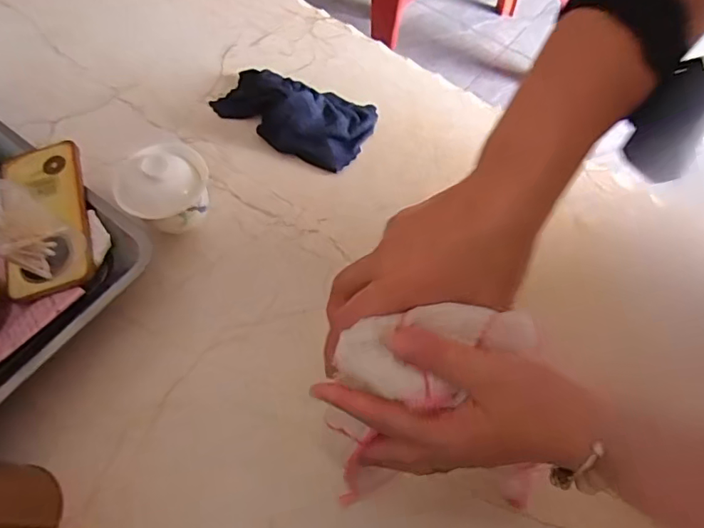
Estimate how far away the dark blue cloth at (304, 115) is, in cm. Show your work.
Edges: (209, 102), (360, 152)
True size ≈ 18.7 cm
Apparent size = √((360 - 209)² + (152 - 102)²) = 159 px
Focal length ≈ 500 px
Depth = focal length · true size / apparent size = 500 · 18.7 / 159 = 58.8 cm
